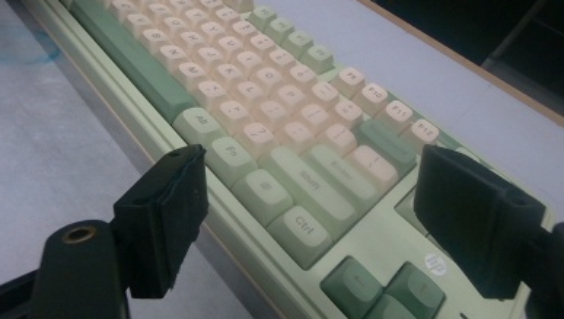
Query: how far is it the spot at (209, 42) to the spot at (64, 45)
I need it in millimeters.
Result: 86 mm.
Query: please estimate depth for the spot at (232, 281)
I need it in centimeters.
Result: 13.5 cm.
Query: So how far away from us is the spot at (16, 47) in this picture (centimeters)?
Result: 19.2 cm.
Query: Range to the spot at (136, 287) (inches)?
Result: 2.8 in.
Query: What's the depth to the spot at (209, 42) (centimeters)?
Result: 20.5 cm.
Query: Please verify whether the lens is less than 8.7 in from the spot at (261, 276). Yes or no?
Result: Yes.
